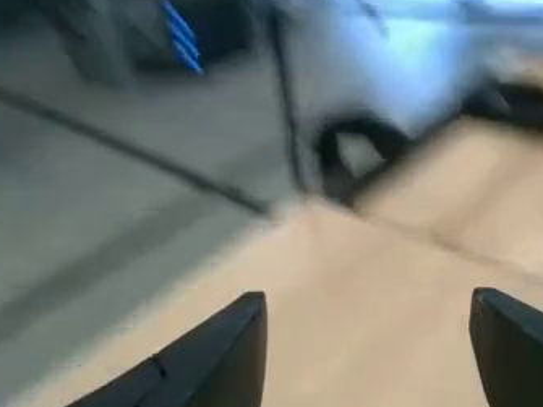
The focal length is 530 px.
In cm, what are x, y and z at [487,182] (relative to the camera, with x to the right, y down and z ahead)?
(18.1, -1.8, 42.6)

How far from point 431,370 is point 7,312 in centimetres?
177.7

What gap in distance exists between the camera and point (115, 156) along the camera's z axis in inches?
101.15

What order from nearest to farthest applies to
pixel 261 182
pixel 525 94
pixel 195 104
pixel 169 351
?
1. pixel 169 351
2. pixel 525 94
3. pixel 261 182
4. pixel 195 104

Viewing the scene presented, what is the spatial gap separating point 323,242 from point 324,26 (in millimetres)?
3566

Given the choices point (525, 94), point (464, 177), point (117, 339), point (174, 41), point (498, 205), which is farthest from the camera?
point (174, 41)

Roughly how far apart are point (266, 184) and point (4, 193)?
1.21 m

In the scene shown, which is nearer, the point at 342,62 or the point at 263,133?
the point at 263,133

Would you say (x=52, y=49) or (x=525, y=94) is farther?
(x=52, y=49)

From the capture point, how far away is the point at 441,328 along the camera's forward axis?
0.25 m

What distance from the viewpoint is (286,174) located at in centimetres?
213.1

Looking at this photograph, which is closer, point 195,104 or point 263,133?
point 263,133

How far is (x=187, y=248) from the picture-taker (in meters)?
1.83

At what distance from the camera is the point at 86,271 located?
1.83 metres

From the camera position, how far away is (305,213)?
13.95 inches

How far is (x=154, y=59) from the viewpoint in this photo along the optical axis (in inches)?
136.74

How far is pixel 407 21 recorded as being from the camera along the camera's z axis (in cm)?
339.4

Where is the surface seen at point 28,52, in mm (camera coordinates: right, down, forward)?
(-1764, -1099, 4034)

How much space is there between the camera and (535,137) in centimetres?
47.2

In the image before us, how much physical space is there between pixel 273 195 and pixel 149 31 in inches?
73.62

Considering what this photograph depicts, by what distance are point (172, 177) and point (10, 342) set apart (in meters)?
0.93

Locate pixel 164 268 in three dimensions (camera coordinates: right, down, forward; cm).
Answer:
(-34.8, 21.5, 176.2)
